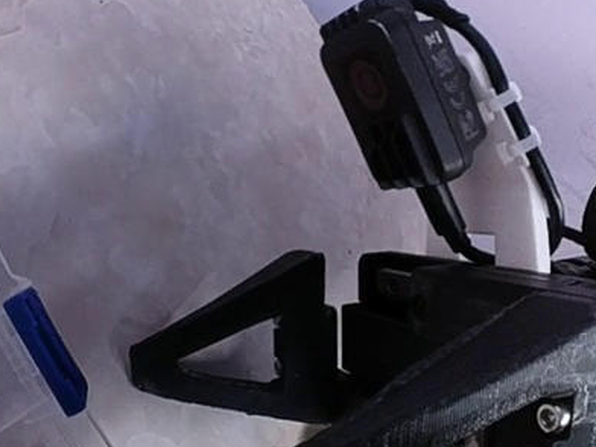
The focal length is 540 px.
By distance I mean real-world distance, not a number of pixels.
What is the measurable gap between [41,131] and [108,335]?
0.08 m

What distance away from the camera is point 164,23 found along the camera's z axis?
26.3 centimetres

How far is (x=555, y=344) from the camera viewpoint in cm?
8.9

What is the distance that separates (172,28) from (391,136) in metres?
0.17

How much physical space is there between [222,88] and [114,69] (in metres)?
0.07

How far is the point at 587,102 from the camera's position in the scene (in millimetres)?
446

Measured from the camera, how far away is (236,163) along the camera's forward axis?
0.872ft

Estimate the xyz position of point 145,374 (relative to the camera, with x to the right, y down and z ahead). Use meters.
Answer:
(-0.050, 0.050, 0.167)

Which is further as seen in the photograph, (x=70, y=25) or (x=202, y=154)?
(x=202, y=154)

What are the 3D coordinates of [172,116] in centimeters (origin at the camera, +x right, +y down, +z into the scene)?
(-5.7, -5.0, 23.9)

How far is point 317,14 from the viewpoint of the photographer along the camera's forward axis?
509 mm

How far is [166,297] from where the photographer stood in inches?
7.71

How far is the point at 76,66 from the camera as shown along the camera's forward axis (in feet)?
0.66

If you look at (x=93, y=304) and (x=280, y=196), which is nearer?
(x=93, y=304)

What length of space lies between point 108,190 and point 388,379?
0.403ft

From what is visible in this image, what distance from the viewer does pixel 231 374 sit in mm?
206

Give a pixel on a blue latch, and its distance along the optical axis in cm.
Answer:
(46, 350), 14.4 cm

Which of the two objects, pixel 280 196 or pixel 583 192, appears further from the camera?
pixel 583 192
